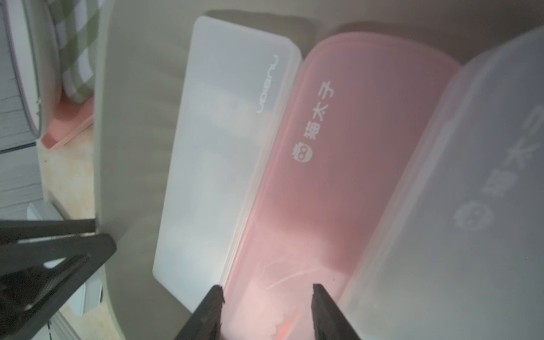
[request] How far is the point at (242,71) from me, looking through this camera, in centimeters? Format: JSON
[reply] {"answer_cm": 11.4}
[request] How far is the point at (225,113) from me, looking through this camera, in centimeters? Format: JSON
[reply] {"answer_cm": 12.4}
[request] How far is the point at (466,14) from me, looking through this camera, in centimeters? Format: JSON
[reply] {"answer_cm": 8.1}
[request] How far is the point at (476,171) from me, looking through this camera, in centimeters? Format: JSON
[reply] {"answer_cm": 8.4}
[request] How far is the point at (239,75) from me, looking through this camera, in centimeters? Format: JSON
[reply] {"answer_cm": 11.5}
[request] How far is the point at (464,150) from me, looking through this camera, in centimeters? Format: JSON
[reply] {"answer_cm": 8.4}
[request] Say the depth of the point at (276,166). Use centimeters. Format: JSON
[reply] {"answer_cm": 11.2}
